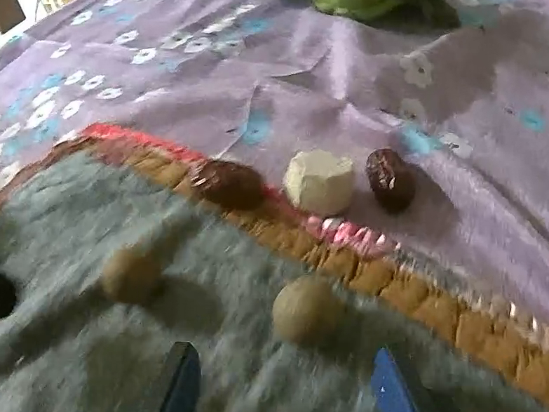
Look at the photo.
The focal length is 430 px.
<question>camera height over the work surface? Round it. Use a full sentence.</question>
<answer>The lens's height over the work surface is 6 in.</answer>
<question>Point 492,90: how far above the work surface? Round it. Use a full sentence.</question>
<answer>Point 492,90 is 0 in above the work surface.</answer>
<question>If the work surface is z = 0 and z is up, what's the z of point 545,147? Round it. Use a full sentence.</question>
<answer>Relative to the work surface, the height of point 545,147 is 0 in.</answer>
